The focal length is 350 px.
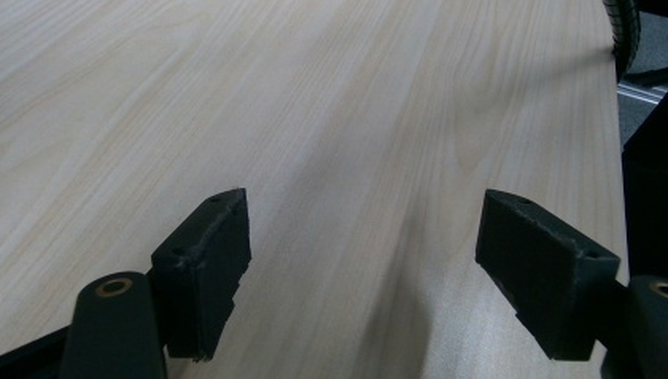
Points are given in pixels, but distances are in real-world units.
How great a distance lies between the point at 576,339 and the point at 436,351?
0.05m

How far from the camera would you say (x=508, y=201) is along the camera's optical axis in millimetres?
88

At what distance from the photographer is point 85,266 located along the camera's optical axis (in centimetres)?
12.5

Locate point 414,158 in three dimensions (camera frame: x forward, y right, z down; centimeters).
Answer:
(15.7, 3.6, -1.4)

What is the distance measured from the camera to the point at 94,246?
0.423 feet

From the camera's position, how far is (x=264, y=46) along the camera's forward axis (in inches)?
7.47

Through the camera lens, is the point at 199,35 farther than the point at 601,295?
Yes

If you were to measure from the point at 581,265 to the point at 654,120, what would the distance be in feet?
1.35

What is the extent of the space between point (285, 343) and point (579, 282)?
0.09 meters

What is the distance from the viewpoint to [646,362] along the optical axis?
0.05 metres

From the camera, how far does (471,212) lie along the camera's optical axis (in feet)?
0.47

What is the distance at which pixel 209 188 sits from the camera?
144 mm

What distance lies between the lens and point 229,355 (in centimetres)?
11.3

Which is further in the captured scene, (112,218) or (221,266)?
(112,218)

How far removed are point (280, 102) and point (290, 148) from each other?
2.9 centimetres

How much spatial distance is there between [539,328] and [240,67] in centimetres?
17.0

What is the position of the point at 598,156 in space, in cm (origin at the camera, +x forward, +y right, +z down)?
(16.3, 12.6, -1.6)

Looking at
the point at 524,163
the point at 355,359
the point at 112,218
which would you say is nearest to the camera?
the point at 355,359

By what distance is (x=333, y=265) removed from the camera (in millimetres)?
130

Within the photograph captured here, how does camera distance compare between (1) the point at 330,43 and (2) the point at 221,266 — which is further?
(1) the point at 330,43

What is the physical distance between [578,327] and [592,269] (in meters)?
0.01

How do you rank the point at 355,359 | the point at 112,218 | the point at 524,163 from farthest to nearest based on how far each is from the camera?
the point at 524,163, the point at 112,218, the point at 355,359

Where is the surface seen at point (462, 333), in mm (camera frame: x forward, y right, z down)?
(120, 45, 50)
